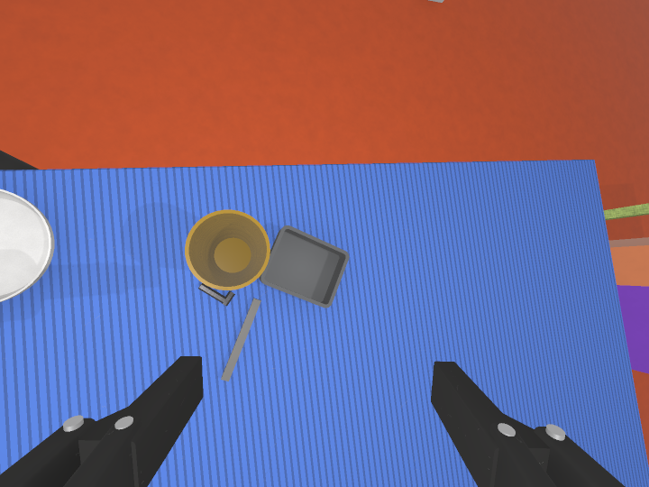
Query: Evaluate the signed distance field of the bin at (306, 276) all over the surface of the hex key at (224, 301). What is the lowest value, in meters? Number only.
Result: 0.032
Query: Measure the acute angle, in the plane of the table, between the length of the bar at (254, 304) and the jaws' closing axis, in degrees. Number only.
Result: 70
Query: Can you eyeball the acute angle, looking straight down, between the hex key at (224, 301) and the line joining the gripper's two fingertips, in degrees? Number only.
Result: 32
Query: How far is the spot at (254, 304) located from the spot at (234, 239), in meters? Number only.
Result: 0.081
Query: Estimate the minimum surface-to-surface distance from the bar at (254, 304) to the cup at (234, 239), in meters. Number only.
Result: 0.032
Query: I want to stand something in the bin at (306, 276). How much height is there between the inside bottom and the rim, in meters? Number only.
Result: 0.025
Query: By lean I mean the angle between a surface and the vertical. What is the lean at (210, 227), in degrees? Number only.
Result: 6
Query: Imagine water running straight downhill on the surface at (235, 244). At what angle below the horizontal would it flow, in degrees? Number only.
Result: 0
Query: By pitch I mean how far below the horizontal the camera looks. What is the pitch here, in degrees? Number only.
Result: 73
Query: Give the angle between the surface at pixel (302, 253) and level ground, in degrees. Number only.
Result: 0
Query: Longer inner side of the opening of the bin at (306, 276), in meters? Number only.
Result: 0.082
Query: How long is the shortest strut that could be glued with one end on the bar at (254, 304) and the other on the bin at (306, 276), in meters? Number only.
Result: 0.020
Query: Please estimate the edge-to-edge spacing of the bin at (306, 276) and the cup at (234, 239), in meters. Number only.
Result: 0.012
